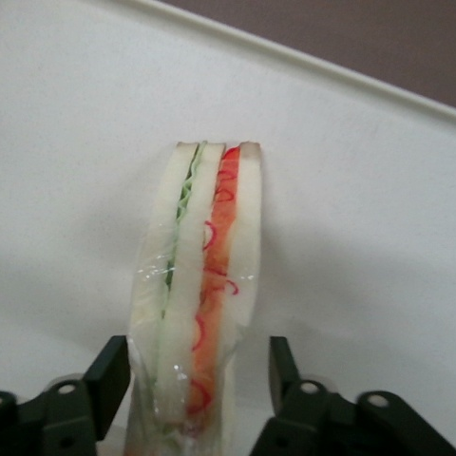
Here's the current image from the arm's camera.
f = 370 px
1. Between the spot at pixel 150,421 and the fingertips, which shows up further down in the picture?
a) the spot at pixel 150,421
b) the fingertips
a
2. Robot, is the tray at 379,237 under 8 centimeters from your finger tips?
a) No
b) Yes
a
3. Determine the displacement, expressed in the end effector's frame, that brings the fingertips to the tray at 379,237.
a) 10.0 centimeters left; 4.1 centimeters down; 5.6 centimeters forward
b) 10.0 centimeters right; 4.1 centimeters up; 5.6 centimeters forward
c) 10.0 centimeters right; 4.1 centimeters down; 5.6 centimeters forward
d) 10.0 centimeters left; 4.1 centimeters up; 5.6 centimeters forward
b
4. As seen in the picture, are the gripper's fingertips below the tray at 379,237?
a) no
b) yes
b
